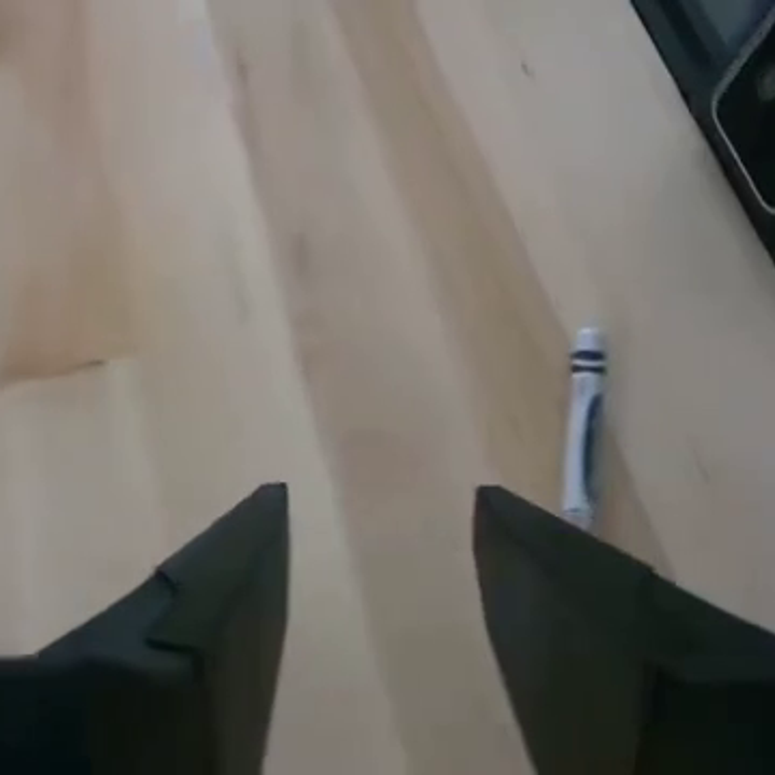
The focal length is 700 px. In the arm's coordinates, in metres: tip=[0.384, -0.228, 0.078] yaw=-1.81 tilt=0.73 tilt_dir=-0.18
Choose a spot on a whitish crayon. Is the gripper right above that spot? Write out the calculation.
Whitish crayon: pixel (584, 427)
Going straight down, the gripper lands at: (376, 577)
Offset right in the picture ~ 0.054 m
Offset up in the picture ~ 0.037 m
Picture right, in the arm's axes = (cos(yaw), sin(yaw)) = (cos(-1.81), sin(-1.81)) = (-0.237, -0.972)
Picture up, in the arm's axes = (-sin(yaw), cos(yaw)) = (0.972, -0.237)
Move = offset right * picture right + offset up * picture up = 0.054 * (-0.237, -0.972) + 0.037 * (0.972, -0.237) = (0.023, -0.061) m
New position = tip + move = (0.384, -0.228) + (0.023, -0.061) = (0.407, -0.289) m
Length of the move = sqrt(0.023**2 + (-0.061)**2) = 0.065 m
Lined up (within 0.02 m)? 0.065 >= 0.02, so no
